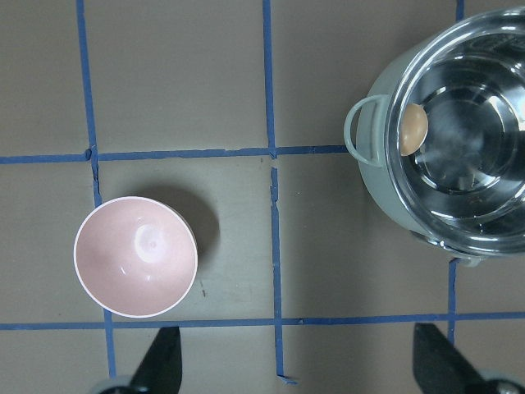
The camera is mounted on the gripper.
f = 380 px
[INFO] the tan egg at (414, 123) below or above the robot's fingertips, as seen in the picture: above
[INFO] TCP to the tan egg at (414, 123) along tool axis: 28.0 centimetres
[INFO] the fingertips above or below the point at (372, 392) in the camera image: above
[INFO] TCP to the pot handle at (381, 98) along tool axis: 23.5 centimetres
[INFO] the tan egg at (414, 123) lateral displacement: right 15.3 centimetres
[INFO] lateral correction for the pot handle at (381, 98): right
